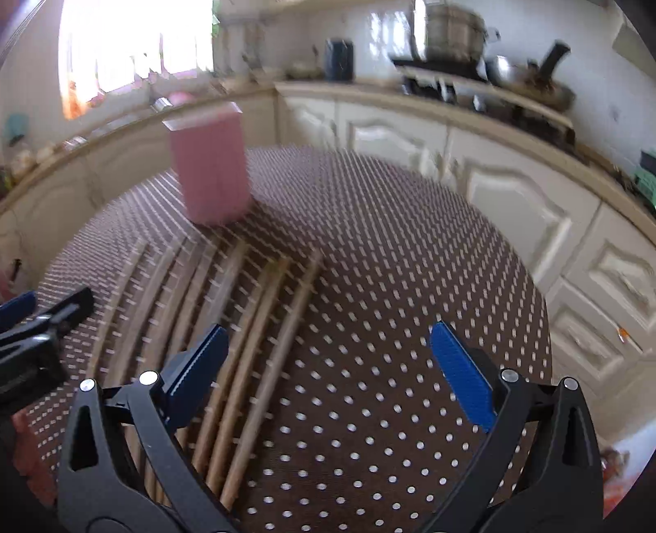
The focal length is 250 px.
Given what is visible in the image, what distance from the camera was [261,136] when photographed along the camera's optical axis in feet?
3.435

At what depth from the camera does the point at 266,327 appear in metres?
0.159

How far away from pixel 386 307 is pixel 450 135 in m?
0.542

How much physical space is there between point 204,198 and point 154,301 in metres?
0.114

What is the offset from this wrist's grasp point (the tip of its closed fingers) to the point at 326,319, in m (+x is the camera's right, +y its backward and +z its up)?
(-0.003, -0.038, -0.009)

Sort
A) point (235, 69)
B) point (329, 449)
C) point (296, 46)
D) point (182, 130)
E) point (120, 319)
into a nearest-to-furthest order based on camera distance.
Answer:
point (329, 449) → point (120, 319) → point (182, 130) → point (235, 69) → point (296, 46)

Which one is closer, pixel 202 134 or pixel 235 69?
pixel 202 134

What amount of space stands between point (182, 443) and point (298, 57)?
195.2cm

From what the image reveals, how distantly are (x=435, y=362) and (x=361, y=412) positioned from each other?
0.184 ft

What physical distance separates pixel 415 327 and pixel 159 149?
40.69 inches

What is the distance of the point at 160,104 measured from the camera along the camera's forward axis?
0.819 m

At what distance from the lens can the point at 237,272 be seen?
196 mm

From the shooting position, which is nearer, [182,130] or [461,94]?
[182,130]

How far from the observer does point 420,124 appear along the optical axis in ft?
1.876

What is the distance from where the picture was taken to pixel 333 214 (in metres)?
0.264

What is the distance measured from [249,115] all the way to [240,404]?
1112 millimetres

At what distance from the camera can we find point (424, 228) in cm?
24.8

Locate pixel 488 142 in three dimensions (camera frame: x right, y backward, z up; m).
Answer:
(0.362, -0.454, 0.250)

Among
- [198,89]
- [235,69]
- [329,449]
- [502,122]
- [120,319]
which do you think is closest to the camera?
[329,449]

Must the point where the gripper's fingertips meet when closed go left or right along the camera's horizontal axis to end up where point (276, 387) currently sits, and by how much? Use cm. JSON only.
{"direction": "left", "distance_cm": 3.1}

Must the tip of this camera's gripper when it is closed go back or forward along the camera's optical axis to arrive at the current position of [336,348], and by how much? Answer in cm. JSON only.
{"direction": "forward", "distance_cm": 2.0}

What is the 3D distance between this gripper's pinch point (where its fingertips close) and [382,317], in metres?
0.052

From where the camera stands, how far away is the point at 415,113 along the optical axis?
1.854 feet

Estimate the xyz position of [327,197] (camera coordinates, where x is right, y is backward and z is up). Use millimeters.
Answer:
(-3, -291, 64)

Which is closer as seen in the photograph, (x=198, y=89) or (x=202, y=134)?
(x=202, y=134)

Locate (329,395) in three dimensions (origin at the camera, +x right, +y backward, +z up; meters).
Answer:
(0.000, -0.125, -0.080)

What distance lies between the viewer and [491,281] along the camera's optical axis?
0.190 m
